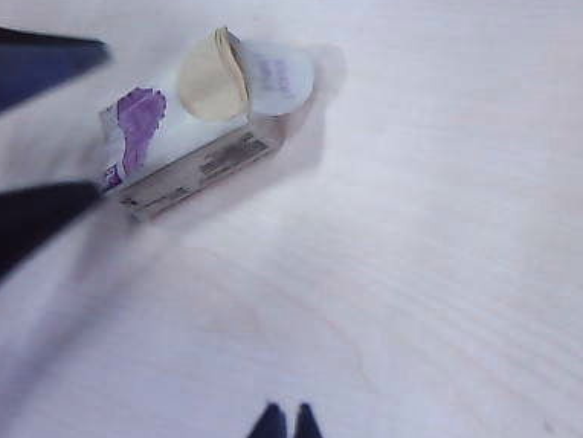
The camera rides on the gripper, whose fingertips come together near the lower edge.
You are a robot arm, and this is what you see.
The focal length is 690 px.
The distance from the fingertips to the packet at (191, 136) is 20 cm.
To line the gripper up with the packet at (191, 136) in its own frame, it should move 6 cm left and 6 cm down.
